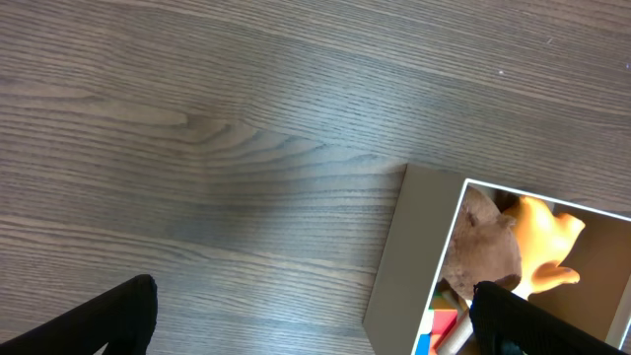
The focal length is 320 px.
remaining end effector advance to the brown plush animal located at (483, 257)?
0.118 m.
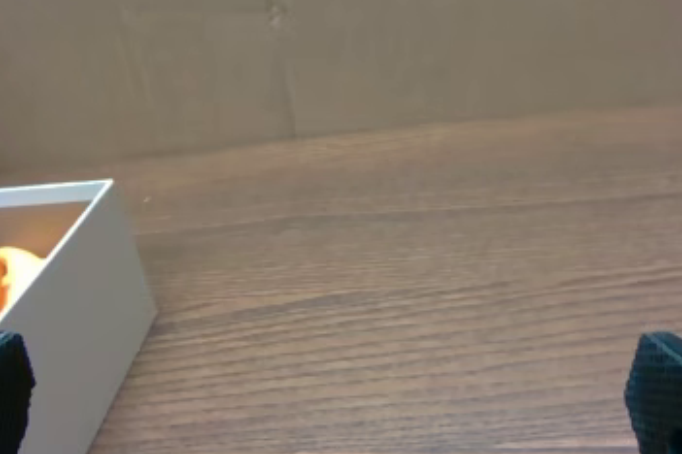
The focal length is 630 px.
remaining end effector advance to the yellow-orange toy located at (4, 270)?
0.237 m.
